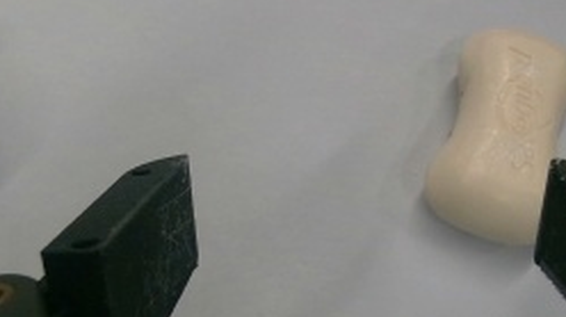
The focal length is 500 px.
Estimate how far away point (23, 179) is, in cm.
19.0
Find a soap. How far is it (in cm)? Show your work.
Position in the image: (519, 69)
Endpoints: (456, 121), (554, 149)
Size in pixels = sqrt((554 - 456)**2 + (149 - 121)**2) = 102 px
Real size ~ 3.7 cm
Depth = focal length * real size / size in pixels = 500 * 3.7 / 102 = 18.1 cm
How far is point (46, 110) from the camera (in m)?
0.20
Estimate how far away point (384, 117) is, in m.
0.21
